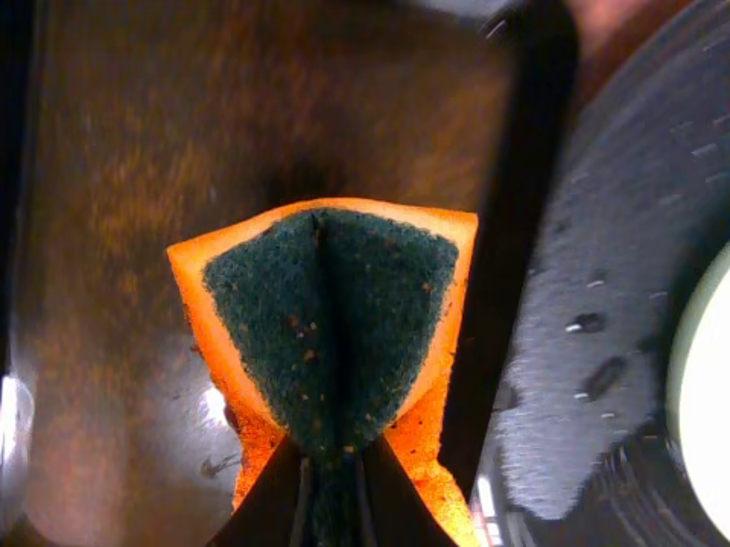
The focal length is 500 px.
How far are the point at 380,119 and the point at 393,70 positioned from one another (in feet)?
0.059

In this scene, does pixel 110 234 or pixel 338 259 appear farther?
pixel 110 234

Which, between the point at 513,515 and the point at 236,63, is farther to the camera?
the point at 513,515

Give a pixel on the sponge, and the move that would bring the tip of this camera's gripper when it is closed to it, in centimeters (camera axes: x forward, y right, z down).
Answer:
(327,342), offset (-1.0, 0.1, -2.2)

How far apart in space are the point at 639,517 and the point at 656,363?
0.073 meters

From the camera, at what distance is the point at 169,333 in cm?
18.8

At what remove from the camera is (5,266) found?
0.172 metres

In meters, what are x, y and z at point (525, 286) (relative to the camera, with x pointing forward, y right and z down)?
(0.163, 0.051, 0.004)

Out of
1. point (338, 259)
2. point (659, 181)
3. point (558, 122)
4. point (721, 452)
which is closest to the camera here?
point (338, 259)

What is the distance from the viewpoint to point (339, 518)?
0.074 meters

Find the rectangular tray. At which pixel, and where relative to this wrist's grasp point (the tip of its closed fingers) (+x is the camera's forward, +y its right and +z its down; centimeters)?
[102,228], offset (8.4, -9.1, -5.1)

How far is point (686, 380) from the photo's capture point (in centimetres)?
21.3

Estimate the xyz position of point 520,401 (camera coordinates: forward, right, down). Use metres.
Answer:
(0.213, 0.065, 0.054)

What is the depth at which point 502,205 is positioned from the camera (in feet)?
0.610

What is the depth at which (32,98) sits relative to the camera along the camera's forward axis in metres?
0.168

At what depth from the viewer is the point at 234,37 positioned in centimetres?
17.4

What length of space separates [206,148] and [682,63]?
18.3 cm

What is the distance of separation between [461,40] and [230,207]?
0.346 ft

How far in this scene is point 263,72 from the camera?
0.581 feet
